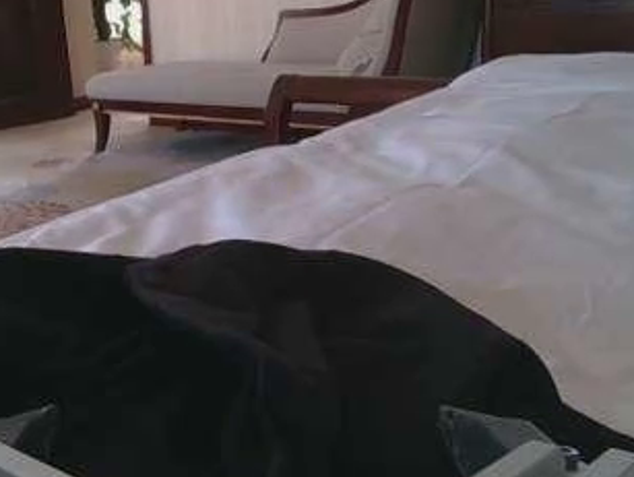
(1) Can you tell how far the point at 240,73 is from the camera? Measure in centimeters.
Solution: Approximately 371.1 centimeters.
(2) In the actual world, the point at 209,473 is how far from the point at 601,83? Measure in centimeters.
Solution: They're about 106.3 centimeters apart.
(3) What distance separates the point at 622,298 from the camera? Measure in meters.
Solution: The camera is 0.495 meters from the point at 622,298.
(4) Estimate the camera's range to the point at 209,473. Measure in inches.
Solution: 12.0 inches or so.
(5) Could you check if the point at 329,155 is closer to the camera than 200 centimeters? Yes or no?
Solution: yes
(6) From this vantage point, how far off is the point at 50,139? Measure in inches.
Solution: 172.9 inches, roughly.
